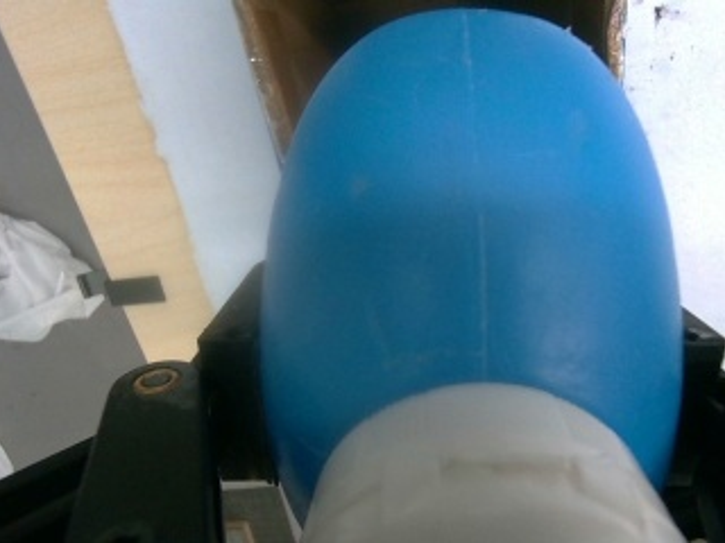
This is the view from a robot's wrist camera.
The surface at (420, 50) and the white cap seen at (488, 469): which is further from the camera?
a) the surface at (420, 50) b) the white cap seen at (488, 469)

a

The surface at (517, 75) and the surface at (30, 193): which is further from the camera?
a) the surface at (517, 75) b) the surface at (30, 193)

b

The surface at (542, 290) and the surface at (78, 53): which is further from the camera?
a) the surface at (542, 290) b) the surface at (78, 53)

b

What's the camera's distance to the surface at (567, 125)?
a) 4 centimeters b) 7 centimeters

b

Along the viewing direction, how far away is the blue bottle seen at (470, 247)?
a) 7 centimeters b) 12 centimeters

a

What is the depth value of the surface at (429, 358)?
a) 6 centimeters b) 18 centimeters c) 11 centimeters

a

